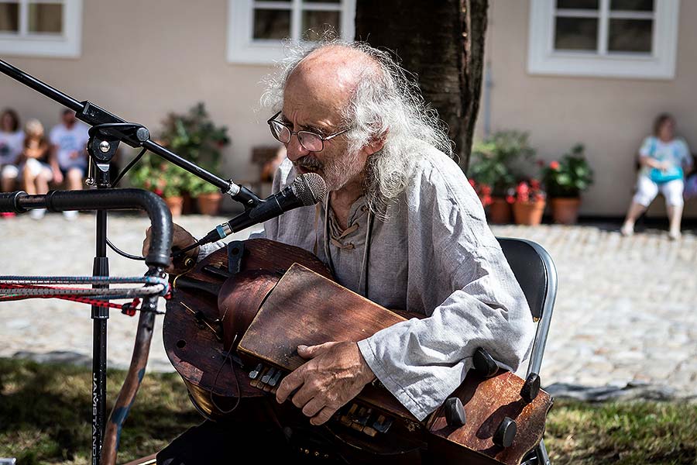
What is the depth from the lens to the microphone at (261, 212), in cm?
215.8
